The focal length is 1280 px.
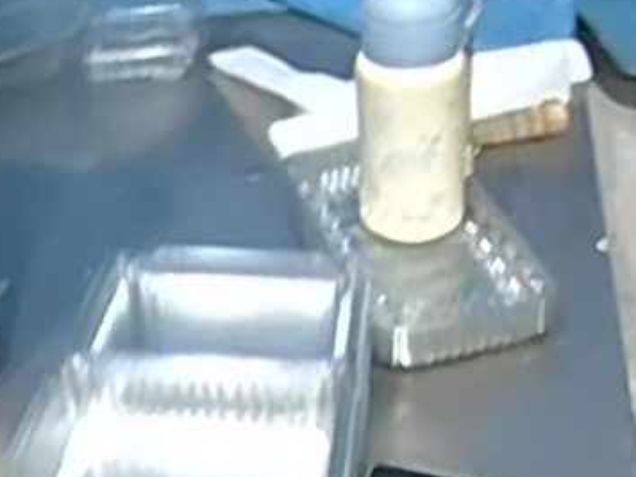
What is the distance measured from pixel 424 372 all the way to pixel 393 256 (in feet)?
0.38

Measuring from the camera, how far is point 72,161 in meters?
1.25

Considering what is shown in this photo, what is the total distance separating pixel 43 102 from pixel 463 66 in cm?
49.1

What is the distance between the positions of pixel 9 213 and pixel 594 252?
576 mm

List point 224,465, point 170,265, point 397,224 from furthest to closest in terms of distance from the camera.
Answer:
point 397,224
point 170,265
point 224,465

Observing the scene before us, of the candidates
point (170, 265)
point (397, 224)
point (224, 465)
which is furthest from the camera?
point (397, 224)

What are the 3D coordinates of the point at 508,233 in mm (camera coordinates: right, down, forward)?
(134, -4, 934)

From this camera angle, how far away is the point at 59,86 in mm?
1218

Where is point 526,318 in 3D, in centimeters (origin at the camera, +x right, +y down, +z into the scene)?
(13.7, 5.3, 87.0)

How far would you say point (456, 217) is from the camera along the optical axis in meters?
0.94

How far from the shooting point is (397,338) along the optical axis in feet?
2.77

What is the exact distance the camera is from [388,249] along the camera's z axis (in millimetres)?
943

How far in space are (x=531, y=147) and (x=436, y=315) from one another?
30.3cm

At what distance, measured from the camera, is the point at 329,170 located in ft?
3.35

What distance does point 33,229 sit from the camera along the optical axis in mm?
1244

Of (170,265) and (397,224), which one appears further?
(397,224)

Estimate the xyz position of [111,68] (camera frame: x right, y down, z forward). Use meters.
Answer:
(-0.202, -0.167, 1.242)

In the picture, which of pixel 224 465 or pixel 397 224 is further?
pixel 397 224

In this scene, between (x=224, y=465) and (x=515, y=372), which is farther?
(x=515, y=372)

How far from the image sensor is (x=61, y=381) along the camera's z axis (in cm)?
71.2

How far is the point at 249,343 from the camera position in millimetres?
833

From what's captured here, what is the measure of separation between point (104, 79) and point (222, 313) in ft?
1.54

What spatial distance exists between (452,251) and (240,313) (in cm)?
18.2
